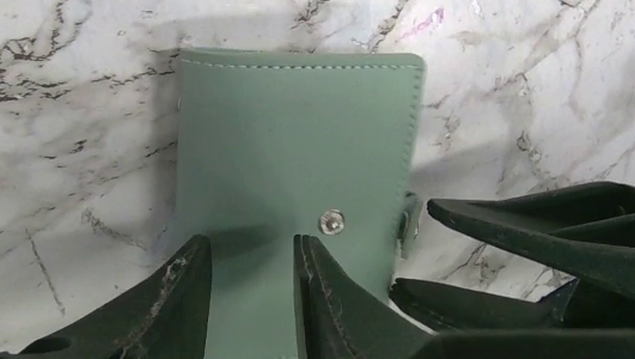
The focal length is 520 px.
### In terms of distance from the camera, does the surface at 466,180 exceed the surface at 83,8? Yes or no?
Yes.

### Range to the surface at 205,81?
5.4 inches.

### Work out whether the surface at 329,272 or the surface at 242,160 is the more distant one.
The surface at 242,160.

